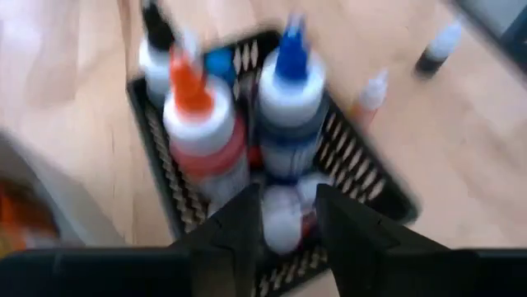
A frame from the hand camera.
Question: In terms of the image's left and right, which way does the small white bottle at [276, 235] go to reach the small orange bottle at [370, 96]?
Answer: right

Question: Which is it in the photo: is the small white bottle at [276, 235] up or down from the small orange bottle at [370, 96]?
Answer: down

